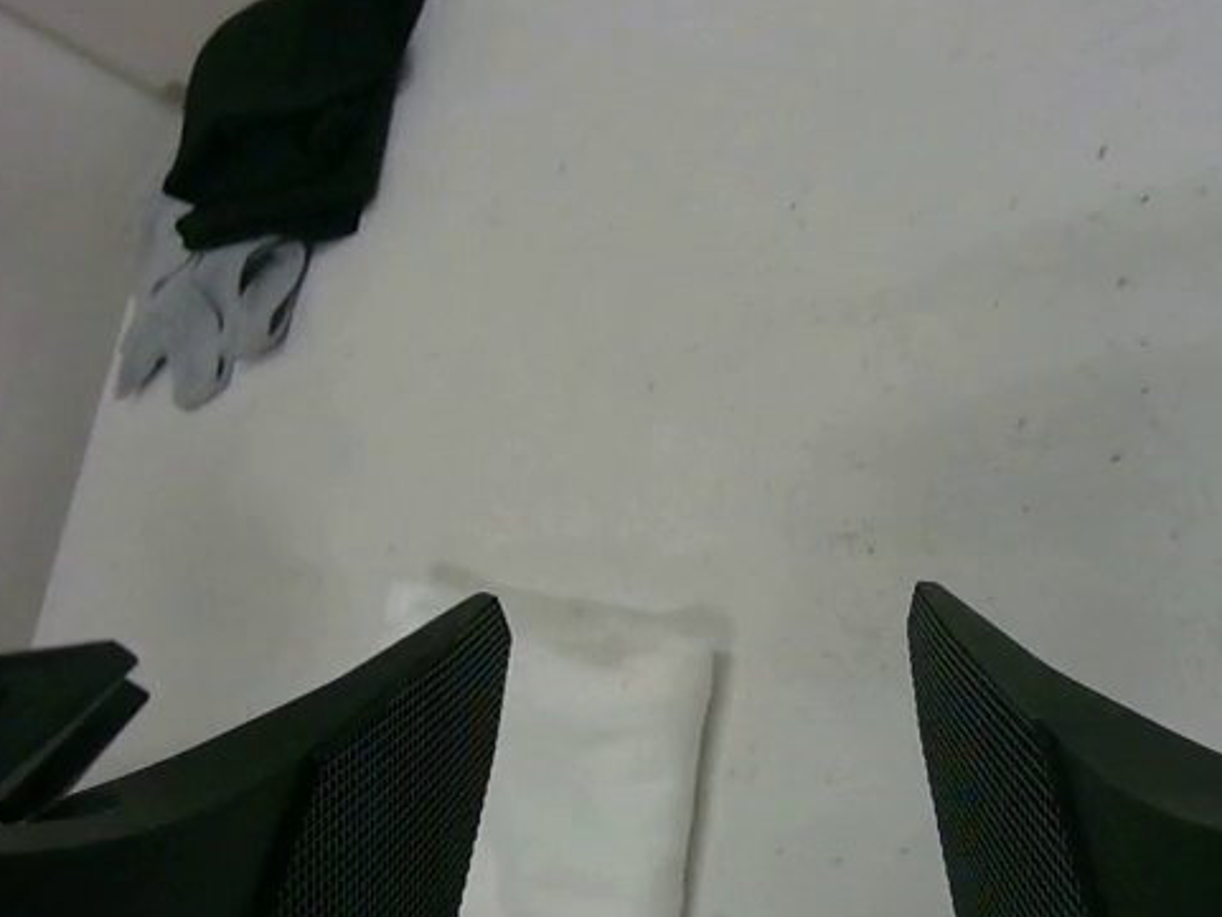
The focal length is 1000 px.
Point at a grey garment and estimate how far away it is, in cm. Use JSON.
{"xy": [212, 308], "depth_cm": 56.8}
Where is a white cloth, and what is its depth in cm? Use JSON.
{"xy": [572, 900], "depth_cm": 30.6}
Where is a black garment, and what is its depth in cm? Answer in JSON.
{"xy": [290, 92], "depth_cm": 53.2}
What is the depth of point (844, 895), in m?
0.253
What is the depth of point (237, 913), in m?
0.072
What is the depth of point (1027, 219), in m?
0.275
